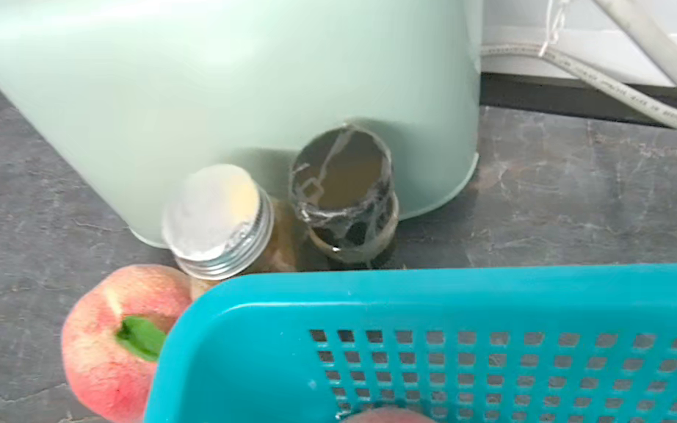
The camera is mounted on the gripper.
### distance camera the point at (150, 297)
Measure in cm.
about 23.2 centimeters

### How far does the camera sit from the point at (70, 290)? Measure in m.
about 0.331 meters

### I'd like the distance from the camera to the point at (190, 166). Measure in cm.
about 24.4 centimeters

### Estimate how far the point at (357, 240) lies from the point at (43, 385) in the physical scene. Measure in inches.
about 9.4 inches

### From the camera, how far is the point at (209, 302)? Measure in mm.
about 176 millimeters

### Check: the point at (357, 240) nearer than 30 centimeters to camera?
yes

